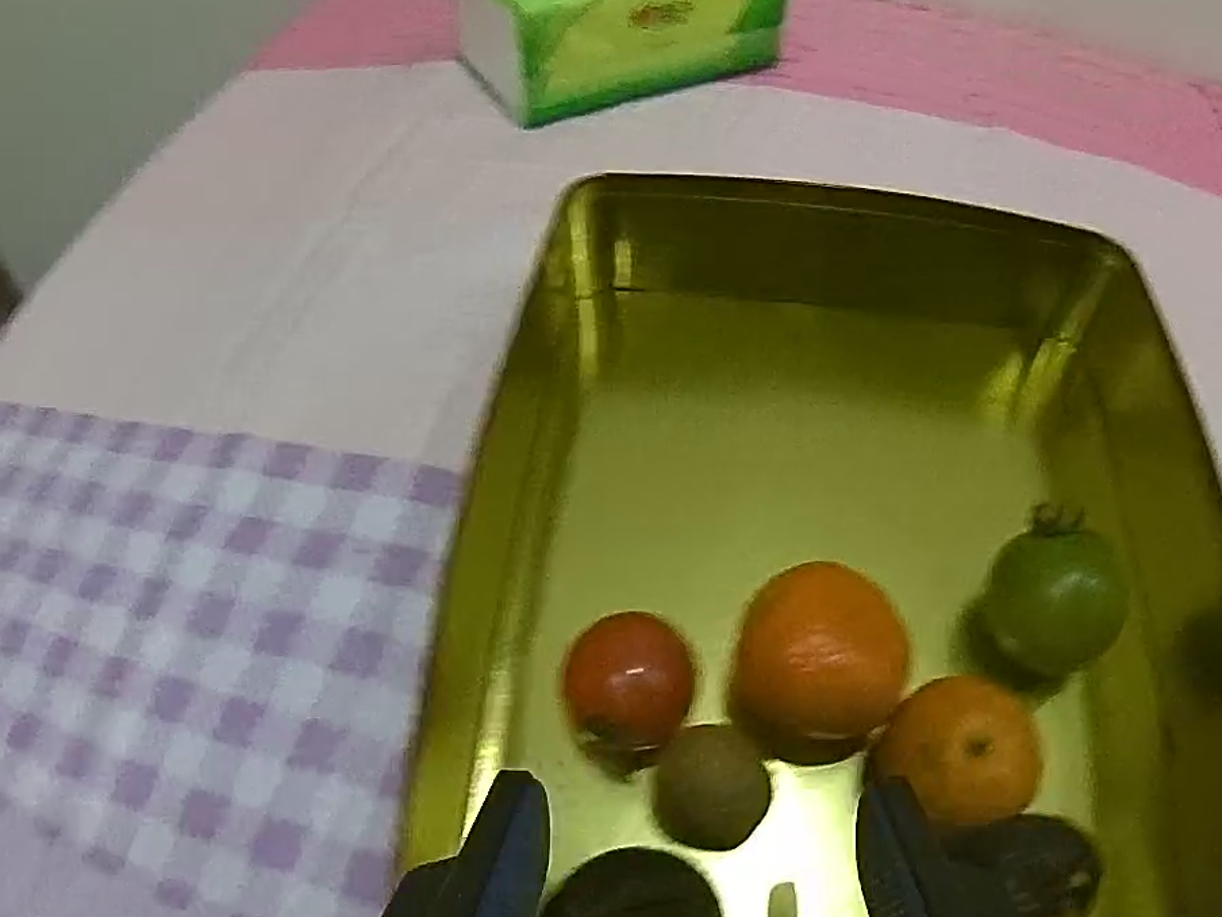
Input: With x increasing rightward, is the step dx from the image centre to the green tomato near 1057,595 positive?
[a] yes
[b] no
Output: [a]
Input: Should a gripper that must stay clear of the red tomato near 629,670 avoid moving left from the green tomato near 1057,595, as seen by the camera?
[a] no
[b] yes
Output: [b]
